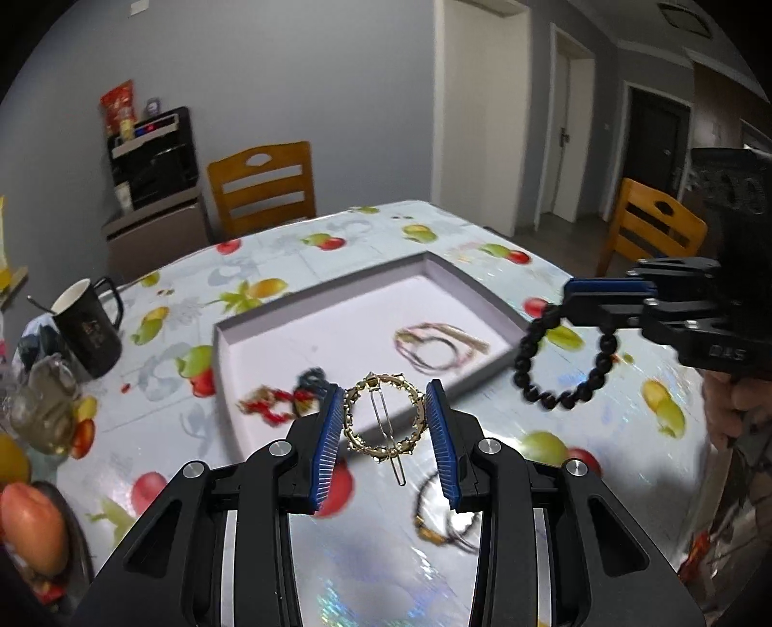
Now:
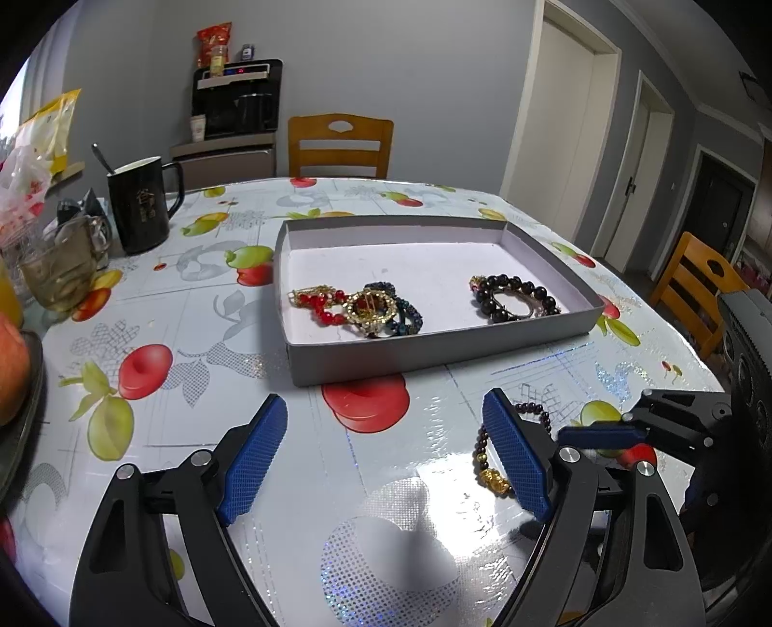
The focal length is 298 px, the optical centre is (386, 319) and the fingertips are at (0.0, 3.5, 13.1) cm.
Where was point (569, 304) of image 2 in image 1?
[498, 329]
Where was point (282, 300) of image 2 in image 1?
[231, 410]
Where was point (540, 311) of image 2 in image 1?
[466, 353]
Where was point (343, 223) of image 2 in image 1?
[267, 309]
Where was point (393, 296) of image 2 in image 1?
[324, 384]
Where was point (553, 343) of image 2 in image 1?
[485, 382]
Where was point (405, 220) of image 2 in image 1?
[325, 286]
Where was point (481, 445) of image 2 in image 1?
[416, 508]
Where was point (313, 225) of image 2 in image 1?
[241, 320]
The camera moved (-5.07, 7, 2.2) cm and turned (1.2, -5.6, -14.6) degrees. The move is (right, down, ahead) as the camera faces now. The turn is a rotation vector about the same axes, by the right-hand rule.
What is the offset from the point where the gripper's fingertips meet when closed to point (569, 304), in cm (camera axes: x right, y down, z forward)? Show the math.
In image 1: (498, 329)
Lens distortion: too large to triangulate
Depth ≈ 28.4 cm
Right of the camera ≈ 20.2 cm
Down from the camera ≈ -1.7 cm
From the fingertips = (right, down, depth) - fingertips = (20.2, -1.7, 28.4) - (0.0, 3.5, 13.1) = (20.2, -5.2, 15.3) cm
Is that point where the fingertips would close? no
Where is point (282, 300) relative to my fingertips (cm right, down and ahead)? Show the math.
In image 1: (231, 410)
Lens distortion: too large to triangulate
Depth ≈ 21.4 cm
Right of the camera ≈ -7.8 cm
Down from the camera ≈ -1.4 cm
From the fingertips = (right, down, depth) - fingertips = (-7.8, -1.4, 21.4) - (0.0, 3.5, 13.1) = (-7.8, -4.9, 8.3) cm
Is that point where the fingertips would close? no
